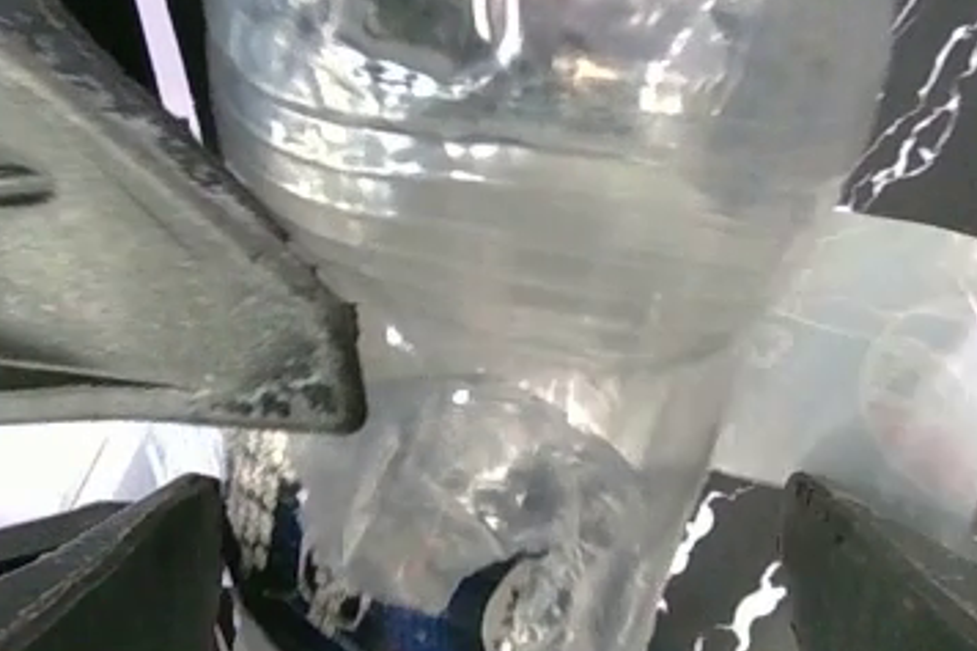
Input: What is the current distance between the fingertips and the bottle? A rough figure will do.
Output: Approximately 9 cm.
